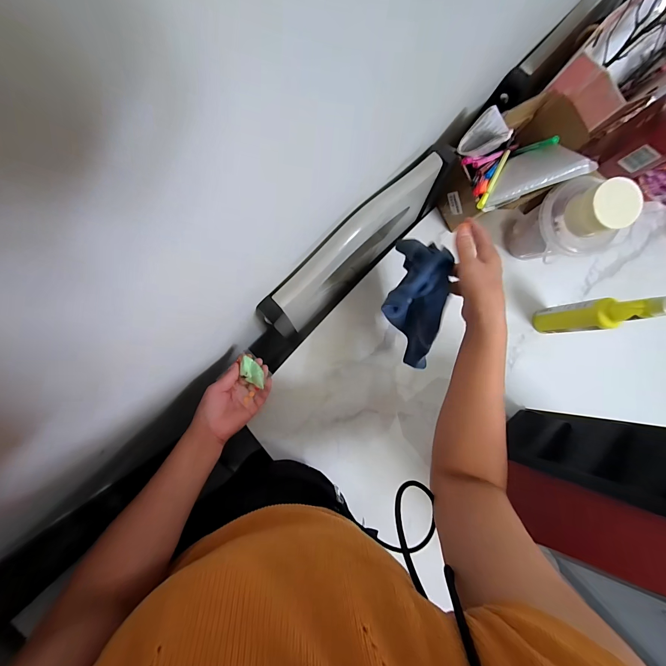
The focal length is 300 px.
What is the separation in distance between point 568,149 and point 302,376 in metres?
0.59

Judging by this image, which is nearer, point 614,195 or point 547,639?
point 547,639

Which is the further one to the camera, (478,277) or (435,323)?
(435,323)

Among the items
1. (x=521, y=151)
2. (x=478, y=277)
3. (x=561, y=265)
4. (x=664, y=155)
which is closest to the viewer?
(x=478, y=277)

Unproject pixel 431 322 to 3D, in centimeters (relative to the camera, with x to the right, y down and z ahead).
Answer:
(13.6, -1.4, 41.8)

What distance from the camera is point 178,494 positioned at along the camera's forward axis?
0.38 metres

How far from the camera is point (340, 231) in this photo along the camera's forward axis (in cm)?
42.2

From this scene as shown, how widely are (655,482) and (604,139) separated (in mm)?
525

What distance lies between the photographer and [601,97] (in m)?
0.44

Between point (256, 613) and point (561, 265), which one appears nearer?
point (256, 613)

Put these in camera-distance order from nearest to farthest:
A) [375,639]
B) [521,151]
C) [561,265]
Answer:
[375,639], [521,151], [561,265]

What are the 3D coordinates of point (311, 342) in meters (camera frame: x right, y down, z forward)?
(-0.040, 0.018, 0.568)

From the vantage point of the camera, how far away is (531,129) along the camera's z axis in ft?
1.78

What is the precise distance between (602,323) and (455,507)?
0.40 meters

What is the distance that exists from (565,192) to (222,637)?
2.167ft

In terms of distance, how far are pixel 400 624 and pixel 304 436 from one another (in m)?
0.36

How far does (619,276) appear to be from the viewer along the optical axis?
25.27 inches

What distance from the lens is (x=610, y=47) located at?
467 millimetres

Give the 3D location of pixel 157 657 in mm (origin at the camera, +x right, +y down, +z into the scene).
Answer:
(-108, 199, 187)

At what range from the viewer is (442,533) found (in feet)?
1.06

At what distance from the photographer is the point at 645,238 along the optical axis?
0.66 m

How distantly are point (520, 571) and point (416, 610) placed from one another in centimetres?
9.9

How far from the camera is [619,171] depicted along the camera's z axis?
45.7cm
